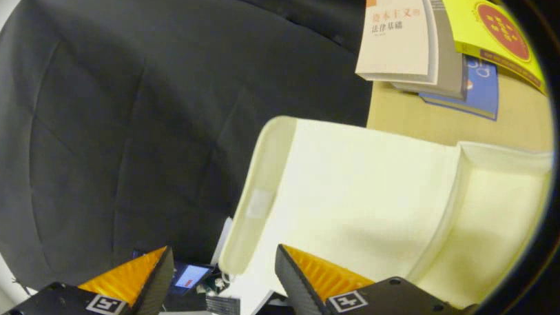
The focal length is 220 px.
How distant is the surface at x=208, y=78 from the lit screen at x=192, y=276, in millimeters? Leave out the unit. 817
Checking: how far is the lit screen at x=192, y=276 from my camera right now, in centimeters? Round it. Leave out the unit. 65
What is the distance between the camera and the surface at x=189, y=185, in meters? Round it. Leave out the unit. 0.79
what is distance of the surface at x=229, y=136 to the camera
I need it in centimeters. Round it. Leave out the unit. 79
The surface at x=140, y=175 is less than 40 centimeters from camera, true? No
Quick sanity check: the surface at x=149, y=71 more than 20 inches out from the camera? Yes
